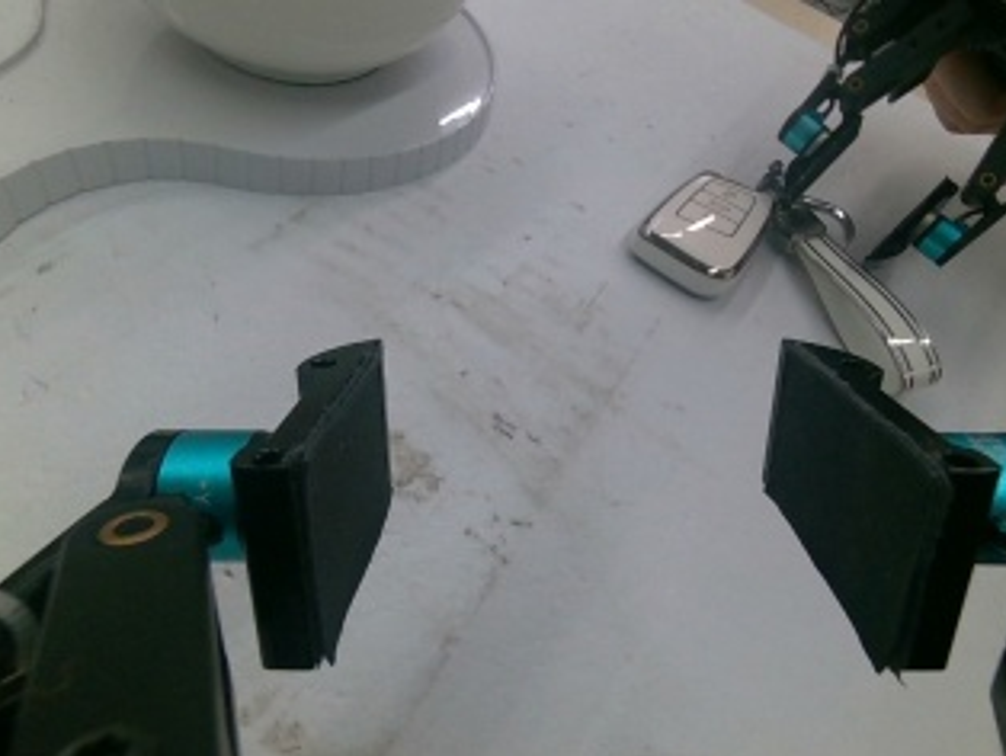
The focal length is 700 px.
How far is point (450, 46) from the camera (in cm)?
29.7
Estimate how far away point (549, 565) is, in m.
0.184
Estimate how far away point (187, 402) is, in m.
0.184
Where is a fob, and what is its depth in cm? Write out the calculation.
Pixel: (706, 232)
Edges: (661, 203), (746, 254)
Size in the image = √((746 - 661)² + (254 - 203)²) = 99 px
True size ≈ 3.8 cm
Distance = focal length · true size / size in the image = 700 · 3.8 / 99 = 26.9 cm
